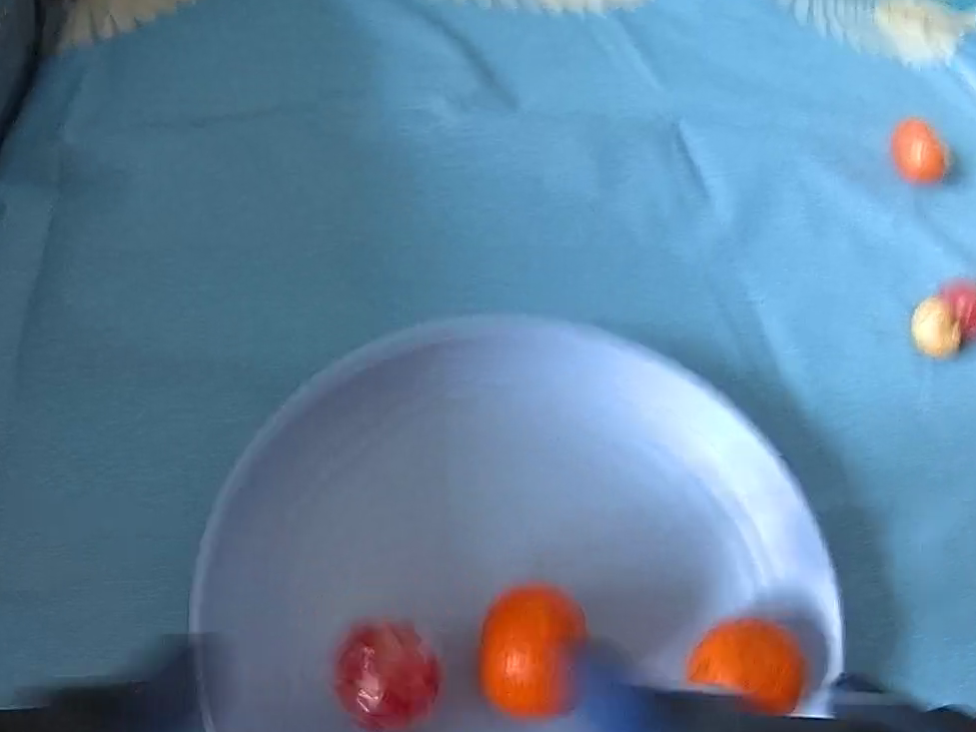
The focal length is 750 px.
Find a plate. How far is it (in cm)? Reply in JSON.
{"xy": [450, 465], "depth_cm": 24.0}
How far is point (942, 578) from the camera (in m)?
0.235
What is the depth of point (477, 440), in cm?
24.3
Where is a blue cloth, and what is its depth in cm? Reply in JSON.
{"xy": [322, 157], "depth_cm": 31.3}
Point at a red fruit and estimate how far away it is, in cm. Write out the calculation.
Pixel: (389, 673)
Edge pixels: (388, 621), (388, 730)
Apparent size = 730 - 621 = 109 px
Actual size ≈ 3.0 cm
Distance = focal length × actual size / apparent size = 750 × 3.0 / 109 = 20.6 cm
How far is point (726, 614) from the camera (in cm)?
22.0
